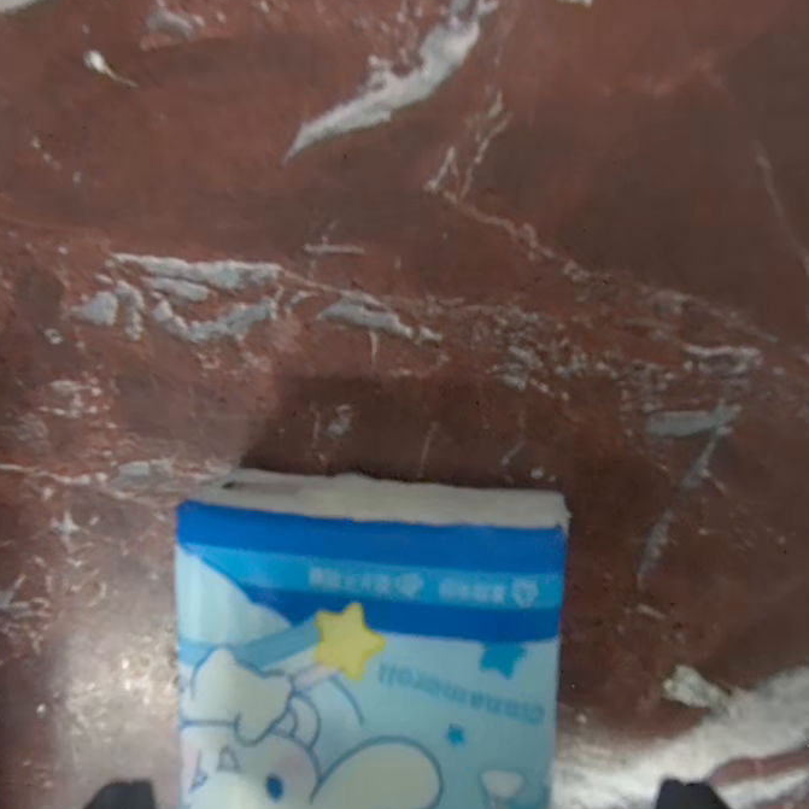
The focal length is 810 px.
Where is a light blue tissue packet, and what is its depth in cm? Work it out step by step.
Pixel: (367, 639)
Endpoints: (182, 768), (547, 783)
Size in the image = √((547 - 182)² + (783 - 768)²) = 365 px
True size ≈ 5.0 cm
Depth = focal length · true size / size in the image = 810 · 5.0 / 365 = 11.1 cm
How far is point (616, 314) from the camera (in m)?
0.124
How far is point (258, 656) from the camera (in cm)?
10.8
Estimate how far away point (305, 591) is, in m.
0.107
